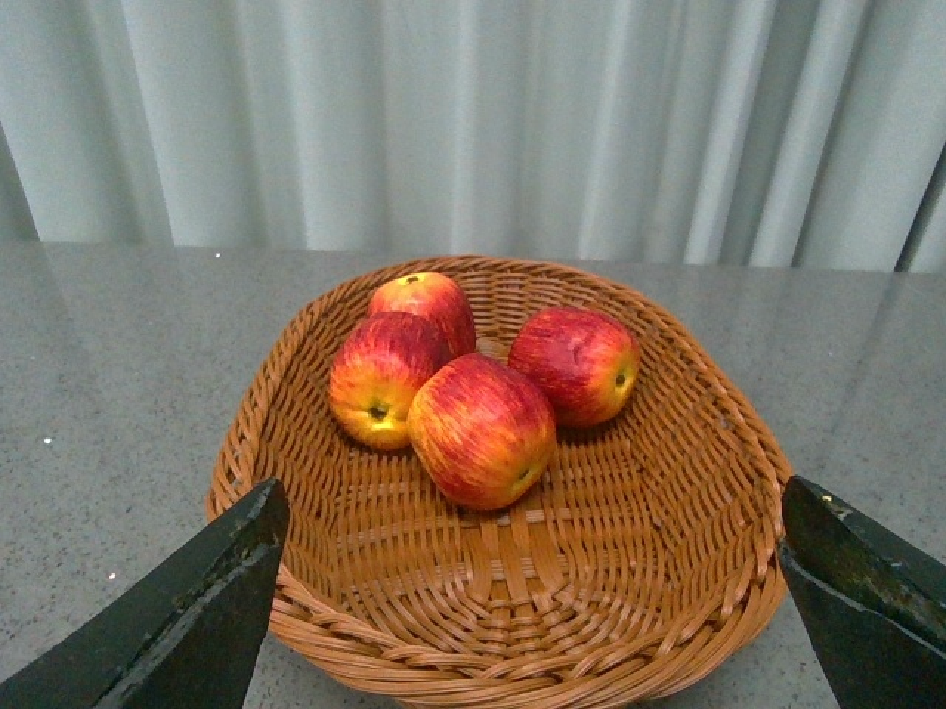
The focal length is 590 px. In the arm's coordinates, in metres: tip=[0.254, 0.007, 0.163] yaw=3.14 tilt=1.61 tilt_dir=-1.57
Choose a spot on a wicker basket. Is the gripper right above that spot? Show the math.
Wicker basket: pixel (606, 591)
Spot straight below the gripper: below the picture
Gap right in the picture ≈ 0.054 m
Gap up in the picture ≈ 0.096 m
Picture right, in the arm's axes = (cos(yaw), sin(yaw)) = (cos(3.14), sin(3.14)) = (-1.000, 0.002)
Picture up, in the arm's axes = (-sin(yaw), cos(yaw)) = (-0.002, -1.000)
Move = gap right × picture right + gap up × picture up = 0.054 × (-1.000, 0.002) + 0.096 × (-0.002, -1.000) = (-0.054, -0.096) m
Goal = tip + move = (0.254, 0.007) + (-0.054, -0.096) = (0.200, -0.089) m
Distance to move = √((-0.054)² + (-0.096)²) = 0.110 m
Lined up (within 0.02 m)? 0.110 ≥ 0.02, so no
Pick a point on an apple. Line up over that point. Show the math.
Apple: pixel (481, 424)
Spot straight below the gripper: below the picture
Gap right in the picture ≈ -0.001 m
Gap up in the picture ≈ 0.137 m
Picture right, in the arm's axes = (cos(yaw), sin(yaw)) = (cos(3.14), sin(3.14)) = (-1.000, 0.002)
Picture up, in the arm's axes = (-sin(yaw), cos(yaw)) = (-0.002, -1.000)
Move = gap right × picture right + gap up × picture up = -0.001 × (-1.000, 0.002) + 0.137 × (-0.002, -1.000) = (0.001, -0.137) m
Goal = tip + move = (0.254, 0.007) + (0.001, -0.137) = (0.255, -0.130) m
Distance to move = √(0.001² + (-0.137)²) = 0.137 m
Lined up to begin with (within 0.02 m)? 0.137 ≥ 0.02, so no
